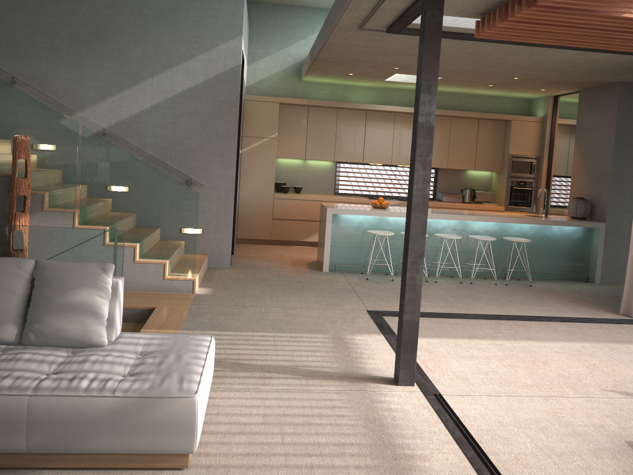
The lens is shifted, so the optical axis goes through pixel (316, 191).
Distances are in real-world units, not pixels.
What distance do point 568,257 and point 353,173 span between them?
158 inches

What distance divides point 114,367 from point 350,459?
4.43ft

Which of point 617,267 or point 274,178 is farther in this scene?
point 274,178

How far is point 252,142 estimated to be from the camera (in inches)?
370

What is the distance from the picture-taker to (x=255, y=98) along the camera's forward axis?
9.35 m

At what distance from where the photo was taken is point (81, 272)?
10.7 ft

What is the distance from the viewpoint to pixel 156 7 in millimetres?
7128

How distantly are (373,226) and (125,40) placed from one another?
4179 mm

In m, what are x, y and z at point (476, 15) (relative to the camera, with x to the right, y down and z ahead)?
(1.44, -1.58, 4.90)

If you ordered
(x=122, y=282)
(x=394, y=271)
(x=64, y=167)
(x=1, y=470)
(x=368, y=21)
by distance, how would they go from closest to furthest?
(x=1, y=470) < (x=122, y=282) < (x=368, y=21) < (x=64, y=167) < (x=394, y=271)

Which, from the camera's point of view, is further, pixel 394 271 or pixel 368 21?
pixel 394 271

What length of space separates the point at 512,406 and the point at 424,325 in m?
1.75

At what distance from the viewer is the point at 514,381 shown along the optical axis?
13.7ft

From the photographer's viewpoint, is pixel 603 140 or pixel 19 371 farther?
pixel 603 140

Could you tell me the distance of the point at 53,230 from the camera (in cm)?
386

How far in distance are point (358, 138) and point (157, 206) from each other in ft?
15.4

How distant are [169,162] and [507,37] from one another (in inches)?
177

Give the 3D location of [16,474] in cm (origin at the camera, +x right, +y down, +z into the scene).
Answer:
(-143, 134, 260)

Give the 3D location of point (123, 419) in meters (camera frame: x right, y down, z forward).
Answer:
(-0.92, 1.09, 2.62)

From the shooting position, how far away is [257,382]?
381cm

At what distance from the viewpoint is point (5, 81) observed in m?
5.75

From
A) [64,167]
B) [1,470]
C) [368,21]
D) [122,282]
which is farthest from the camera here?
[64,167]

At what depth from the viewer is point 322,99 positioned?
10.1 metres
